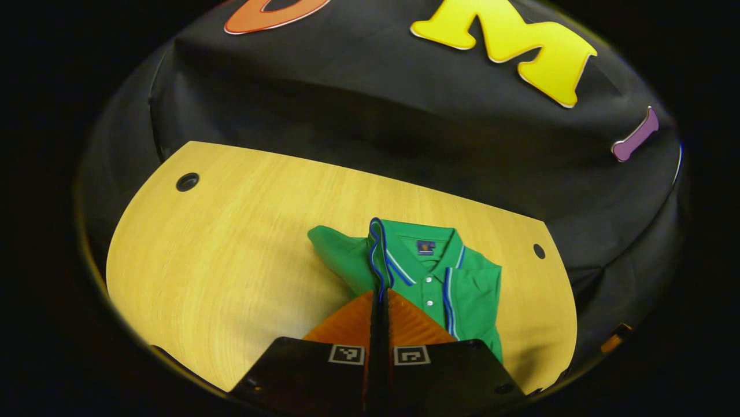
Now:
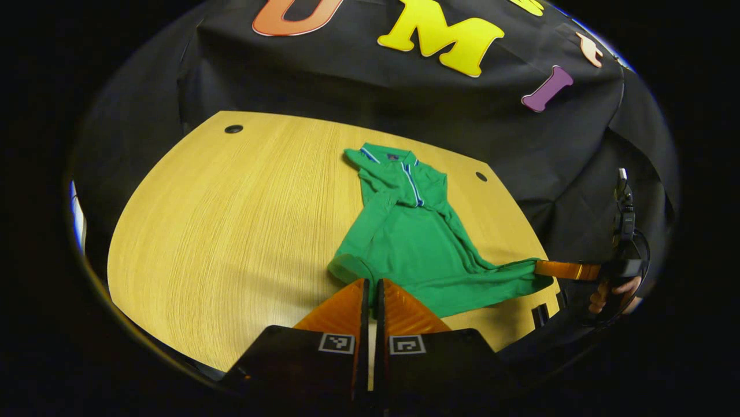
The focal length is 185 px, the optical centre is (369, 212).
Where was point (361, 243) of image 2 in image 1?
out of view
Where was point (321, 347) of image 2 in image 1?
on the gripper
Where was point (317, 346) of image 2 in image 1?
on the gripper
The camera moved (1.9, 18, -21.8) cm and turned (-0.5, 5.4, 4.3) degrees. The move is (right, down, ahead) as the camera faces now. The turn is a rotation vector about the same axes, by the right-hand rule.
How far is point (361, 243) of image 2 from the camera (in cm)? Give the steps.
In image 1: out of view, so can't triangulate
Depth by eye ≈ 26.1 cm
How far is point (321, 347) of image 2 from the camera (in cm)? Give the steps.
In image 1: it moves with the camera, so can't triangulate
Depth by eye ≈ 5.8 cm
